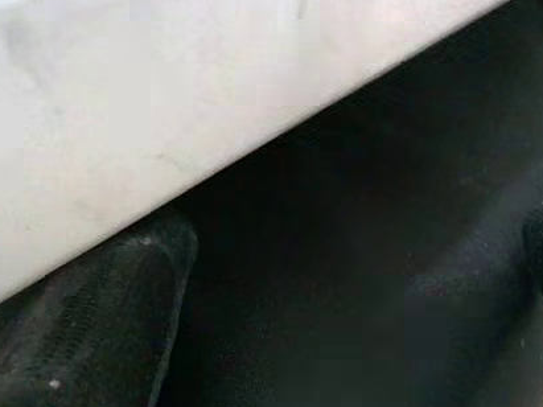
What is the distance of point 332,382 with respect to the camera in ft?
0.294

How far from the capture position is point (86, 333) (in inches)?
2.65

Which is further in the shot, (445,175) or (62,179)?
(445,175)

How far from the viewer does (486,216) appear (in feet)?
0.348

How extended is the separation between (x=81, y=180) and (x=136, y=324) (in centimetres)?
2.0

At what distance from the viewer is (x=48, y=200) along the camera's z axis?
7.1 cm

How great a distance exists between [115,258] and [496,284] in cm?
6.7

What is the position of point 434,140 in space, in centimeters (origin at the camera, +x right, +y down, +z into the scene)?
(3.7, -1.4, 11.8)

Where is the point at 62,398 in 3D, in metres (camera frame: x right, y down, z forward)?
(-0.022, 0.021, 0.061)

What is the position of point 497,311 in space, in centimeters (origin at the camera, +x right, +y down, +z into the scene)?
(4.1, 1.9, 9.5)

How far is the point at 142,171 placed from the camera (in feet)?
0.253

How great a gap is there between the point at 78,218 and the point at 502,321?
7.2 cm

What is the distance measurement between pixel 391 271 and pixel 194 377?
39mm

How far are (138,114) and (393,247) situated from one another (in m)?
0.055

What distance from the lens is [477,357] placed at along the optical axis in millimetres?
90

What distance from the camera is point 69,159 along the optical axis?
70 mm

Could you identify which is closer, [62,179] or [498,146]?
[62,179]

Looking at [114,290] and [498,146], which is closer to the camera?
[114,290]

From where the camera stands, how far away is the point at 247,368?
9.0cm

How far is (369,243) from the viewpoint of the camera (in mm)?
103
